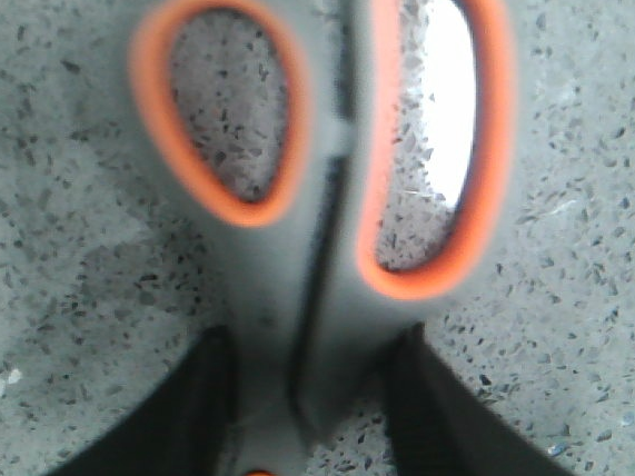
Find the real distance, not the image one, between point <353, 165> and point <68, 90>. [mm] 59mm
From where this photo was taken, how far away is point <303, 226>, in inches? 4.4in
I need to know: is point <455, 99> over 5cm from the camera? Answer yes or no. Yes
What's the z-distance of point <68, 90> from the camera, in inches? 4.3in
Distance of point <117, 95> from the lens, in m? 0.109m
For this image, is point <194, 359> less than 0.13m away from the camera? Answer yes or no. Yes
